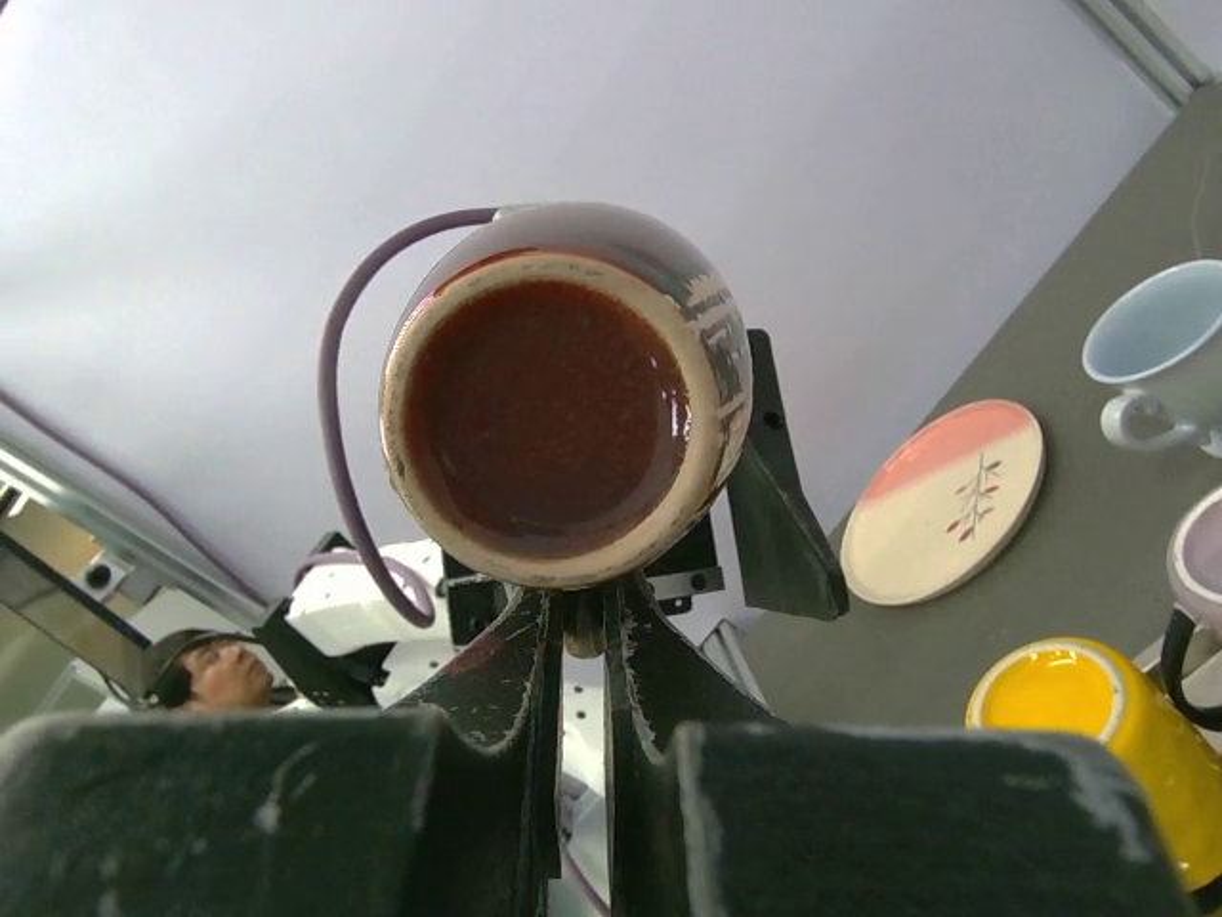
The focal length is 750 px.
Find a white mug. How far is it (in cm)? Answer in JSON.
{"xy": [1152, 348], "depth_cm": 43.8}
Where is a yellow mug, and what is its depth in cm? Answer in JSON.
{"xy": [1066, 682], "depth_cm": 34.4}
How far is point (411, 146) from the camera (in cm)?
70.9
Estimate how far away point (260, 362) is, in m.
0.747
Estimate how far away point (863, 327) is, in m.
0.784
